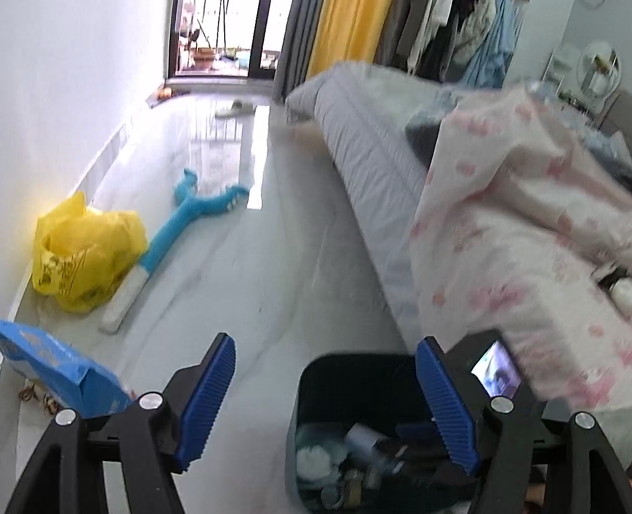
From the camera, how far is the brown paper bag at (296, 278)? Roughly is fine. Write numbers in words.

Not in this picture.

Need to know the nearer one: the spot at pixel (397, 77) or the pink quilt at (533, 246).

The pink quilt at (533, 246).

